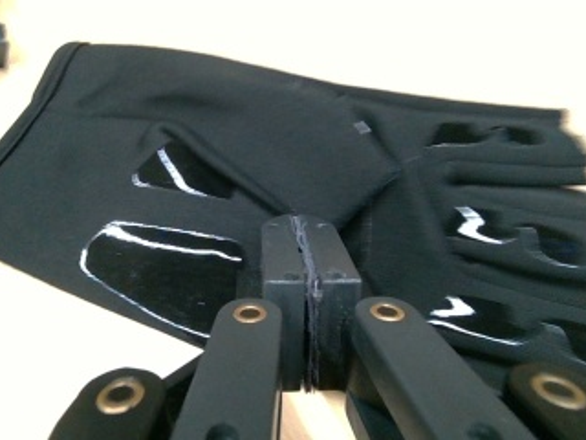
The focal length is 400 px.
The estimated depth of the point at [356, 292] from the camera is 77 mm.
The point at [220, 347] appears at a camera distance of 61 mm.
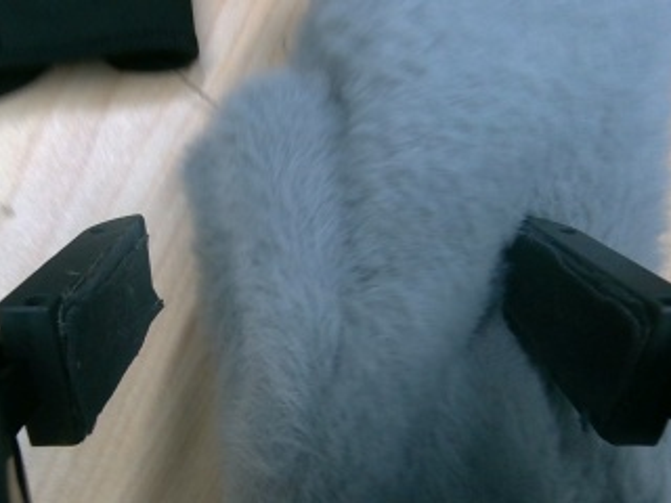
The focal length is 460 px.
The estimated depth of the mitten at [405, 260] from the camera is 93 mm.
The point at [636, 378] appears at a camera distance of 72 mm.
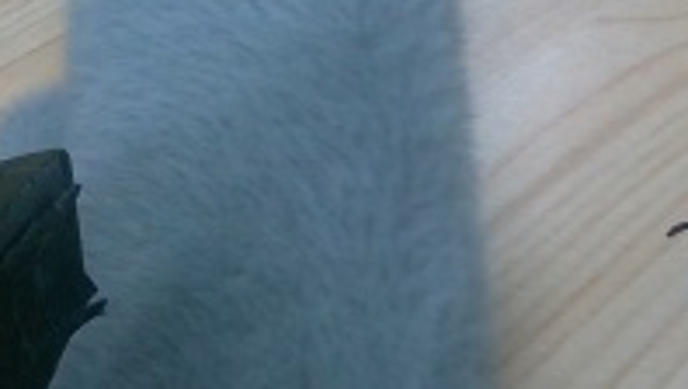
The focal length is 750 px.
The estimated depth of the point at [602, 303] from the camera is 145 mm.
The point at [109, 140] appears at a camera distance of 152 mm.
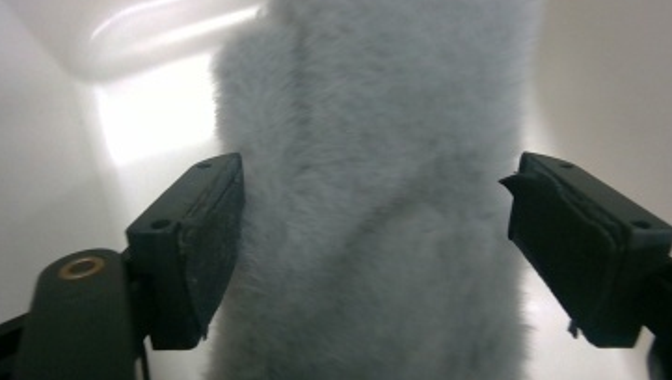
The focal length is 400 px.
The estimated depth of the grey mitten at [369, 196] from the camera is 147 mm.
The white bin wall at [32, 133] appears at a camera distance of 151 mm.
